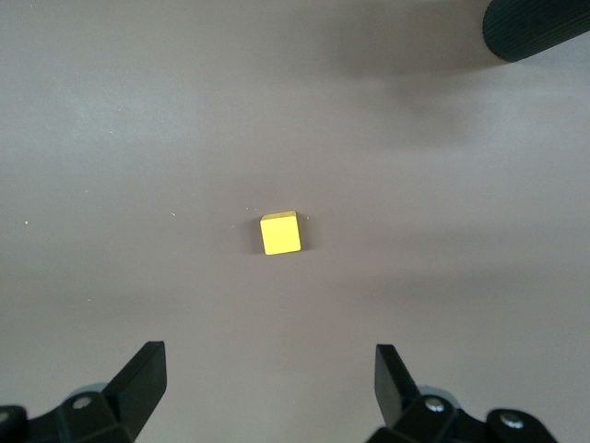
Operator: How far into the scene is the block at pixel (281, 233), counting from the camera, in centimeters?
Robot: 49.0 cm
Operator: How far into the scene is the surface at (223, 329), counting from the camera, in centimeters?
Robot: 56.7 cm
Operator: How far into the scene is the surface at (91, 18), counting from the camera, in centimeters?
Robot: 48.4 cm
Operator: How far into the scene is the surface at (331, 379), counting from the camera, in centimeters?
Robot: 58.4 cm
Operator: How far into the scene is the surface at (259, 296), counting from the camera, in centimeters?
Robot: 55.7 cm
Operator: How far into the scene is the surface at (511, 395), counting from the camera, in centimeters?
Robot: 59.3 cm
